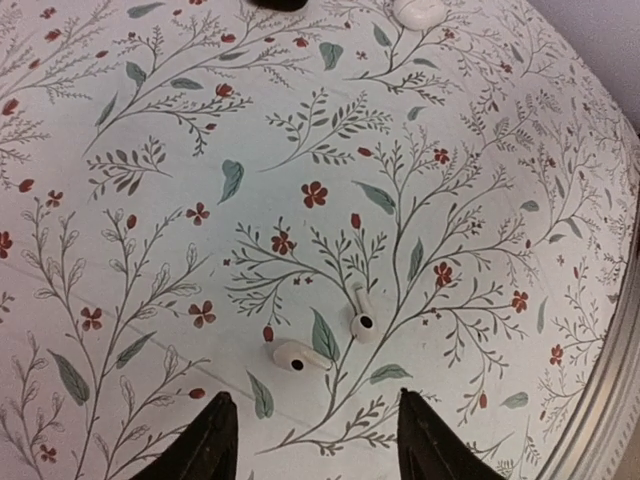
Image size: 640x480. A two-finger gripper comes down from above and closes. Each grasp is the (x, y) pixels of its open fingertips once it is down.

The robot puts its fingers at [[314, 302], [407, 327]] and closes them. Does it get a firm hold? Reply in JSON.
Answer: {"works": true}

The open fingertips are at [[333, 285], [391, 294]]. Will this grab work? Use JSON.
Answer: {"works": false, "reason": "slips"}

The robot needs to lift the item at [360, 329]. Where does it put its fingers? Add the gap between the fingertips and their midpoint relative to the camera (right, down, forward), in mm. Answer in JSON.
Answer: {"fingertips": [[330, 310], [390, 317]], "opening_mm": 35, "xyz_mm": [24, 43, 183]}

